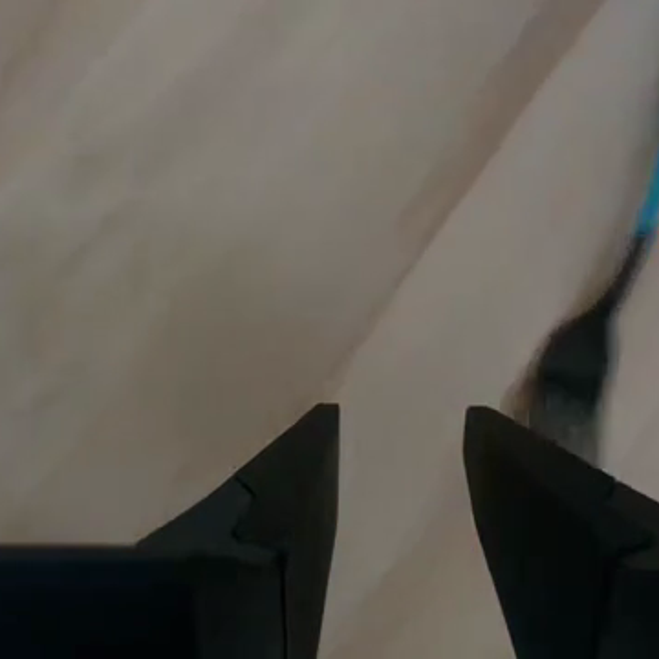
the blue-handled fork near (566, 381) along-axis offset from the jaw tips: 0.063 m
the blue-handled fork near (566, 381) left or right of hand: right
